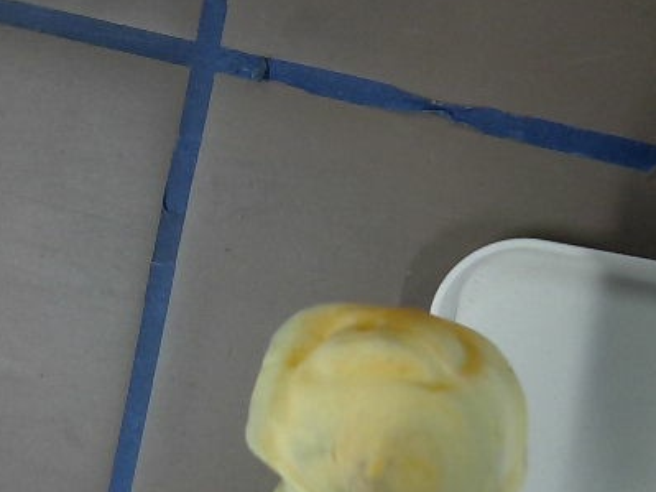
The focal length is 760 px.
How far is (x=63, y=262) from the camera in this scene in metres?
0.32

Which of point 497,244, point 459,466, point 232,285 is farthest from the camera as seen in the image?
point 232,285

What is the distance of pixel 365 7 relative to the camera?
0.29 metres

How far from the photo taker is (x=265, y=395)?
0.17 meters

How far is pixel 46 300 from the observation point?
32.3cm

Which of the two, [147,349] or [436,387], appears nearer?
[436,387]

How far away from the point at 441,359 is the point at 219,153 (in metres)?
0.18

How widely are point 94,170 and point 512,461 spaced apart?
22.3cm

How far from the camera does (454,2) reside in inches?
11.20

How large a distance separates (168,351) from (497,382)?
0.636 ft

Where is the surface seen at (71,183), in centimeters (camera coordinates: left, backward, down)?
(10.5, -31.6, -2.5)

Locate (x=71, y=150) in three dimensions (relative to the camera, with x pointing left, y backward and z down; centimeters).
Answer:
(10.4, -31.4, -3.9)

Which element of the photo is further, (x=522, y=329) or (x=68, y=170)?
(x=68, y=170)

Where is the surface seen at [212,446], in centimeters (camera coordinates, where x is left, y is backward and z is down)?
(4.8, -31.8, 8.4)

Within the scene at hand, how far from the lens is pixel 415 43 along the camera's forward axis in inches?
11.35

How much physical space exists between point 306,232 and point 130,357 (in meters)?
0.09

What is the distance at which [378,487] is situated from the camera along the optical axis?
140 millimetres

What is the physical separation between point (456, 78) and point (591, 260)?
84 millimetres

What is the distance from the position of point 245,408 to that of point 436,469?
0.604ft

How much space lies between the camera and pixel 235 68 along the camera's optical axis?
0.984 feet

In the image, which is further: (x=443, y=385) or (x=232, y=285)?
(x=232, y=285)

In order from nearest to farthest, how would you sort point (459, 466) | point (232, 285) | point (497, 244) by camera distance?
point (459, 466), point (497, 244), point (232, 285)

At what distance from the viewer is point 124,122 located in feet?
1.01
